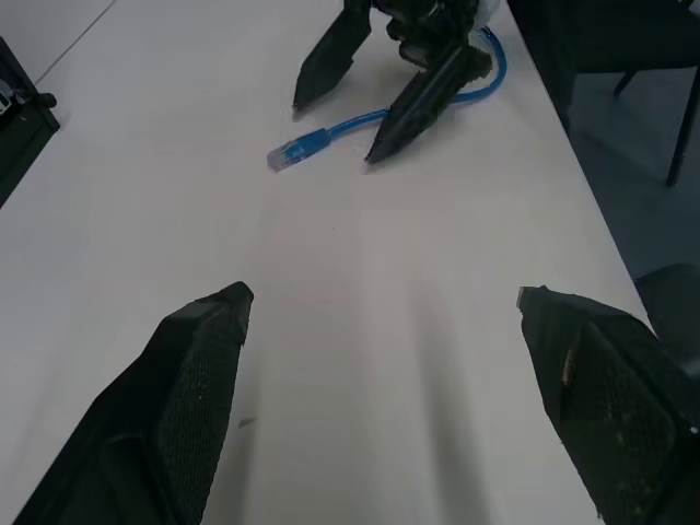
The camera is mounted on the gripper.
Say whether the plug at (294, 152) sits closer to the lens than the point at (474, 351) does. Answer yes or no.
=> no
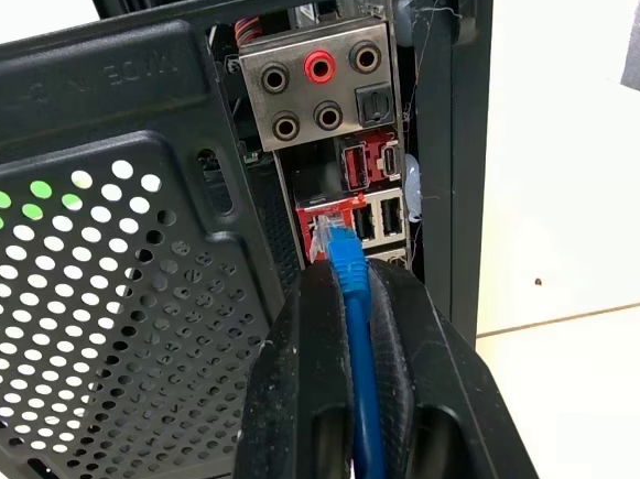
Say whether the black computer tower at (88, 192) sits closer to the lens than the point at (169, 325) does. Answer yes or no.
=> yes
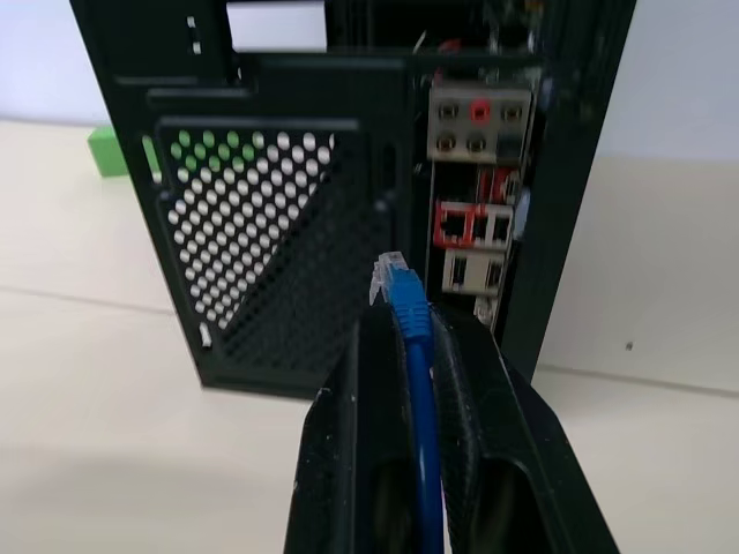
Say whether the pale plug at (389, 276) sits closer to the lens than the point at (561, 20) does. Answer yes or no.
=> yes
